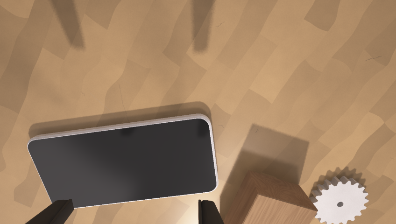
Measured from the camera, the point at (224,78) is 0.160 m away.
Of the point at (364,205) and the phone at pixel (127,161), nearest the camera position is the phone at pixel (127,161).
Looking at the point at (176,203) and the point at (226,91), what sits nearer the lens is the point at (226,91).
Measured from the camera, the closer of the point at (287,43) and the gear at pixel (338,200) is the point at (287,43).
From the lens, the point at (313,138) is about 0.177 m away.
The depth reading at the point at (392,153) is 0.182 m.
